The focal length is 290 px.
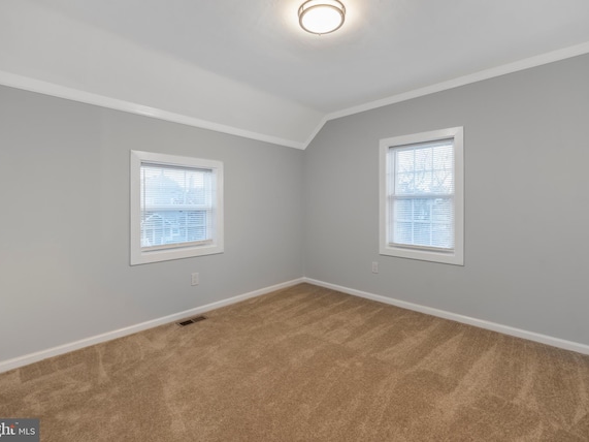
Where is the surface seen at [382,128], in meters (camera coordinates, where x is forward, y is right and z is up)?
(3.57, 1.07, 1.13)

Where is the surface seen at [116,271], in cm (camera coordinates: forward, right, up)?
(274, -165, -46)

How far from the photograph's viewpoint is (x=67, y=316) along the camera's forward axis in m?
2.47

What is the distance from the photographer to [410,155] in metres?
3.43

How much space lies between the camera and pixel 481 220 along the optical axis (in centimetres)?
287

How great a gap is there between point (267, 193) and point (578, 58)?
10.9 feet

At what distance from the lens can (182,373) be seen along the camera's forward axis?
2.16m

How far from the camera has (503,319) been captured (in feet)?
9.06

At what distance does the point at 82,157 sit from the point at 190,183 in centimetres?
103

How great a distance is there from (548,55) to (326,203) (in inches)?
107

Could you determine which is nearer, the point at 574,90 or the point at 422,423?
the point at 422,423

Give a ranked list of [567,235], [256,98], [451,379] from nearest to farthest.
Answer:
1. [451,379]
2. [567,235]
3. [256,98]

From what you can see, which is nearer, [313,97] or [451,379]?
[451,379]

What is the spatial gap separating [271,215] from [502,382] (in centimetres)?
299

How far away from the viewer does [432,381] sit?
2.03m

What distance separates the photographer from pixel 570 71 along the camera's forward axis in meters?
2.40

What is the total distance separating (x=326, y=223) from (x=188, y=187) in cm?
194

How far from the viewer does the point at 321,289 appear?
4183 mm

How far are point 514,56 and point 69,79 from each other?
374 centimetres

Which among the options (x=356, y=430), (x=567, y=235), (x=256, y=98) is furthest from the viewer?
(x=256, y=98)

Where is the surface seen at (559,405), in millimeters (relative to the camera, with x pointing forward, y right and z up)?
(1774, 1623, -1127)

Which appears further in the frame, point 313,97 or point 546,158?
point 313,97

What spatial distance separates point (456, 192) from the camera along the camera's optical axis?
3.00 meters
